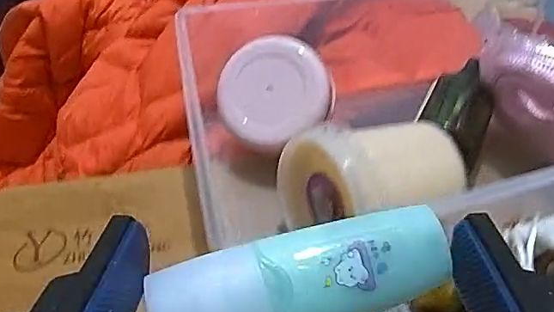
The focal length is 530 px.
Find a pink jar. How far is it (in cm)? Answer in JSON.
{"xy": [271, 86], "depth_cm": 27.2}
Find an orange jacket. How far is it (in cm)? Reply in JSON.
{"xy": [97, 82], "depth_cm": 37.6}
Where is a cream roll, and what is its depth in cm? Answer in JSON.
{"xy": [372, 173], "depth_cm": 20.2}
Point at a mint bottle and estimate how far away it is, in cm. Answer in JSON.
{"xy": [302, 289], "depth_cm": 10.7}
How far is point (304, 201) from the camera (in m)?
0.23
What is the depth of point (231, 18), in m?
0.29
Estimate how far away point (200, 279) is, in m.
0.10
